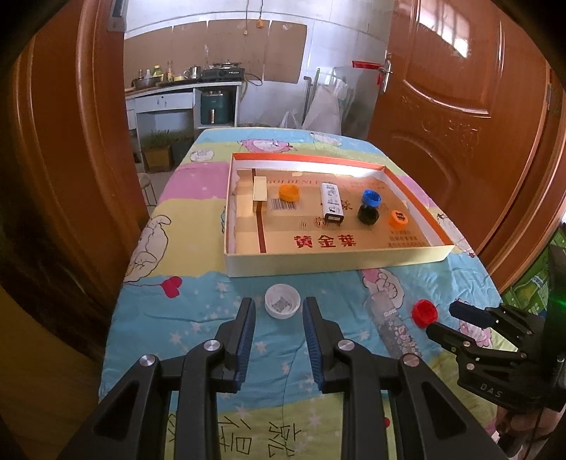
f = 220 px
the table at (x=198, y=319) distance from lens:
0.161 metres
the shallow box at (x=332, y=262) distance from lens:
0.207 metres
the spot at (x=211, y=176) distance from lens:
0.340 metres
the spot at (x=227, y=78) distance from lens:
1.236 metres
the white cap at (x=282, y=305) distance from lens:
0.183 metres
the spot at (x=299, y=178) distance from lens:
0.359 metres
